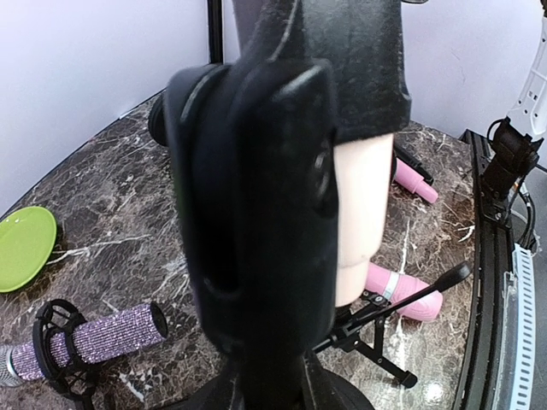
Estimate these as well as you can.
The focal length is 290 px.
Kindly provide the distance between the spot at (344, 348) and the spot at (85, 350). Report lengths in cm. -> 22 cm
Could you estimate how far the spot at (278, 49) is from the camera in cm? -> 5 cm
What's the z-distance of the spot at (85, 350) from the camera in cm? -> 19 cm
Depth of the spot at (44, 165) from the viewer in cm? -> 45 cm
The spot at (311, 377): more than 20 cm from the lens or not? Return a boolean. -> false
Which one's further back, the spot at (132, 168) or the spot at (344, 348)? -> the spot at (132, 168)
